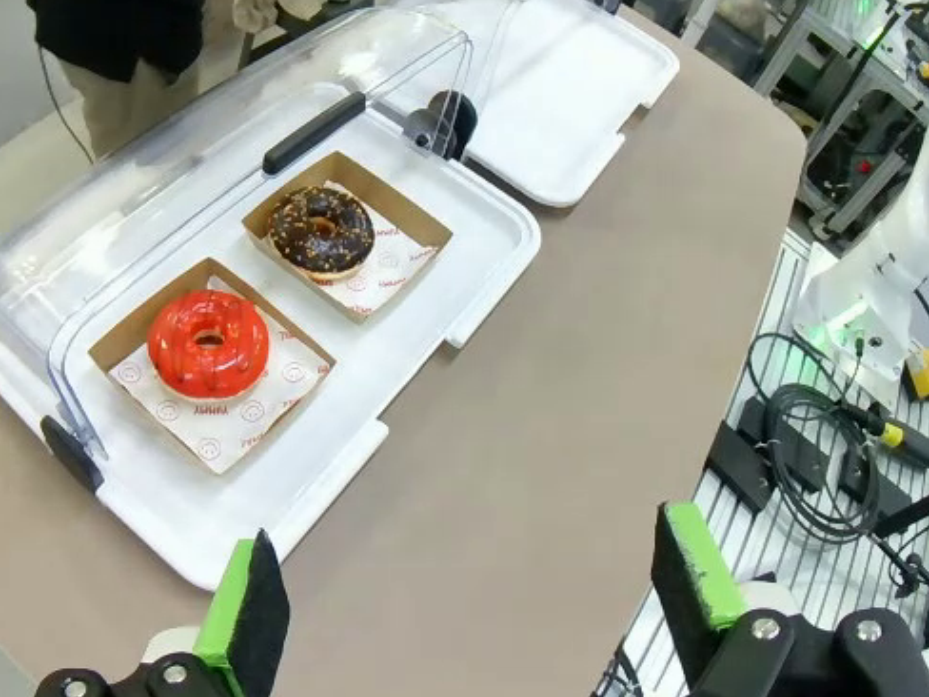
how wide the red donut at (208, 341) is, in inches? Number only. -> 3.4
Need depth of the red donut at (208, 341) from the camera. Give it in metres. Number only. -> 0.512
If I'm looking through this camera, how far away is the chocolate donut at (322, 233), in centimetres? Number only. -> 59.3
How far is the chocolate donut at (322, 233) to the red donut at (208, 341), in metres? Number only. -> 0.146
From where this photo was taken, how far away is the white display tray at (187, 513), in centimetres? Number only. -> 45.9
